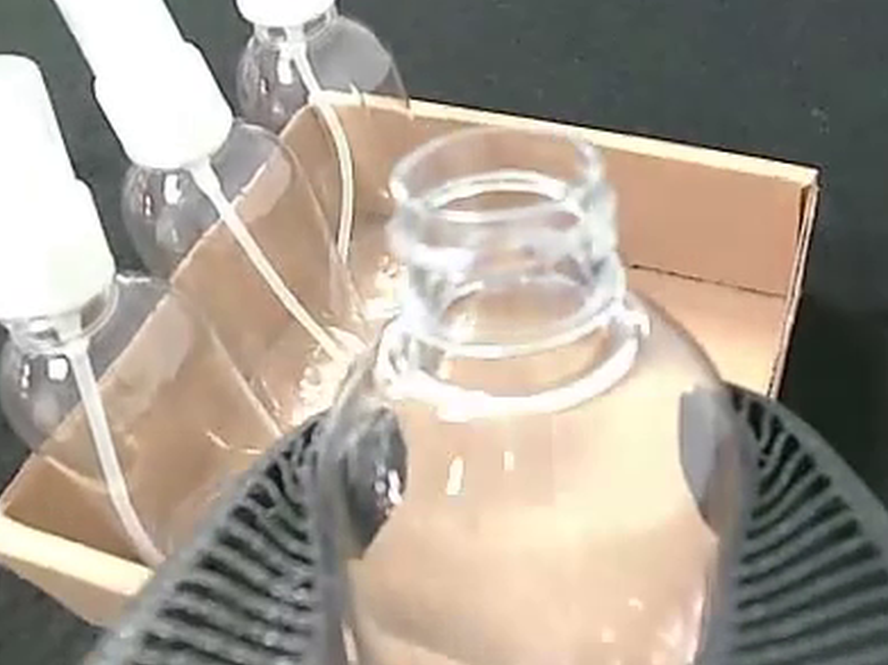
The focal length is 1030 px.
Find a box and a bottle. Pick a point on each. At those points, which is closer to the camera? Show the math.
Box: pixel (716, 223), depth ≈ 27.5 cm
Bottle: pixel (221, 216), depth ≈ 23.0 cm
Depths: 23.0 < 27.5
Answer: bottle
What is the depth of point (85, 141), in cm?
33.8
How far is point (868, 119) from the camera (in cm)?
32.7
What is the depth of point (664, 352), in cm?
10.8
